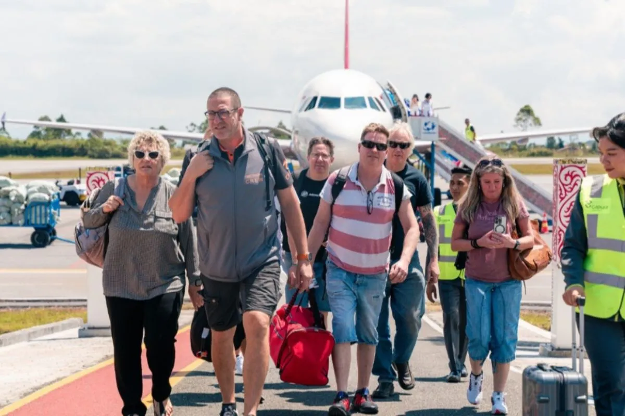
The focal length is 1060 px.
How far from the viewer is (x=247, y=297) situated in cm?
655

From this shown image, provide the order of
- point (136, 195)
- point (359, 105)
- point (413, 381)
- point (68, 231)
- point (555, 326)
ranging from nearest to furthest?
point (136, 195) < point (413, 381) < point (555, 326) < point (359, 105) < point (68, 231)

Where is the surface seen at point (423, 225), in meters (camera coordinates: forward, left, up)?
(8.37, -0.88, -0.14)

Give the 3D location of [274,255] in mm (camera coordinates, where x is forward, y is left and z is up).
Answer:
(6715, 240, -300)

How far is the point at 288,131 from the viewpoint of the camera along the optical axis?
37.8 metres

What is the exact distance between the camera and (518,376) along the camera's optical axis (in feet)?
30.0

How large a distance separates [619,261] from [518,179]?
2550cm

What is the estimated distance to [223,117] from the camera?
6508mm

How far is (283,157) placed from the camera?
6.82 m

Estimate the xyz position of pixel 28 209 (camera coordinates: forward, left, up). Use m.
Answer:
(24.28, 6.52, -0.03)

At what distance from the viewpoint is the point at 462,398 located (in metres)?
8.10

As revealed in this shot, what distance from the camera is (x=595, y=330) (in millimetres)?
5715

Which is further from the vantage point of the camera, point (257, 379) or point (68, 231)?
point (68, 231)

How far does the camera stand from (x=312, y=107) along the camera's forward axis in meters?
24.5

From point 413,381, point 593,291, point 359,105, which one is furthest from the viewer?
point 359,105

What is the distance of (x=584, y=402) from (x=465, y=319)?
3.81m

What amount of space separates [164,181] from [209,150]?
64 cm

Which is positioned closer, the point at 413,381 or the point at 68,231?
the point at 413,381

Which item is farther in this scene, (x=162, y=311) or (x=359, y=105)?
(x=359, y=105)

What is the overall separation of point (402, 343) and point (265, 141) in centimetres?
249

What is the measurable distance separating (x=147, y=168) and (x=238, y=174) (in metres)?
0.66

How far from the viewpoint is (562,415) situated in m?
5.40

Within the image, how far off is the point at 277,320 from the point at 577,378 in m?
2.68
